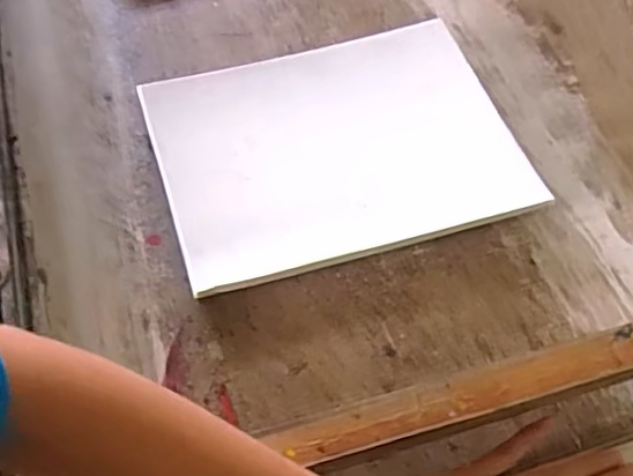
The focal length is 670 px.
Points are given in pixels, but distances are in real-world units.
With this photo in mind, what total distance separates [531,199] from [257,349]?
9.18 inches

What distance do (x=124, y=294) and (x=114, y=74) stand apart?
0.21m

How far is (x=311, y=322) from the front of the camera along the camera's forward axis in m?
0.47

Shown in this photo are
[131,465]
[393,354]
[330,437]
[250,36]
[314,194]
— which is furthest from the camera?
[250,36]

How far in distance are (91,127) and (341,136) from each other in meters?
0.20

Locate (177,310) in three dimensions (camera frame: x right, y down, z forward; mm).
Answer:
(-98, 51, 472)

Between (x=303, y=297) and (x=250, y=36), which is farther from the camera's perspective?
(x=250, y=36)

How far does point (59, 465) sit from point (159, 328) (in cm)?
16.9

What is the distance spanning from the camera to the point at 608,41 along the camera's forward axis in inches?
23.87

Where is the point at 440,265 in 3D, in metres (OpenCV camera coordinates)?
(0.091, 0.020, 0.493)

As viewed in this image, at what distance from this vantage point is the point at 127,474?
1.026 ft

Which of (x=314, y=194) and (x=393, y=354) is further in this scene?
(x=314, y=194)

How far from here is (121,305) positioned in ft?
1.56

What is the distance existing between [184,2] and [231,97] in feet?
0.47

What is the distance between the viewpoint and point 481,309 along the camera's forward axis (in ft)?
1.57

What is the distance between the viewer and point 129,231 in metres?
0.51

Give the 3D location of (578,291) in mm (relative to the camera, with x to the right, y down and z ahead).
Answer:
(190, 39, 490)

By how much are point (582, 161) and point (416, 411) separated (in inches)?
10.75

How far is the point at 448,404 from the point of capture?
39.4 centimetres

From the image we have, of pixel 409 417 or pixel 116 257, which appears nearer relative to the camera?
pixel 409 417

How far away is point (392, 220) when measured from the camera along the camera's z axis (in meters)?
0.51

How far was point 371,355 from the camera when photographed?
462 millimetres

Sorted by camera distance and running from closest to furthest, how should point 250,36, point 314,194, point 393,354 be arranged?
point 393,354 < point 314,194 < point 250,36
